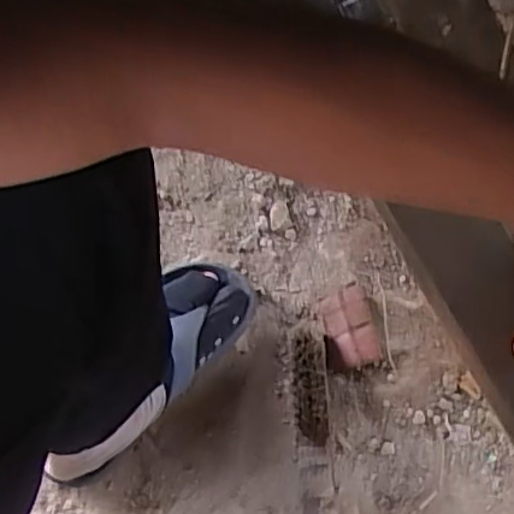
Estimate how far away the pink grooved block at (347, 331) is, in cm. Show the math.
Endpoints: (343, 285), (361, 369)
Real size ≈ 8.6 cm
Size in pixels = √((361 - 343)² + (369 - 285)²) = 86 px
Focal length ≈ 670 px
Distance = focal length × real size / size in pixels = 670 × 8.6 / 86 = 67.0 cm
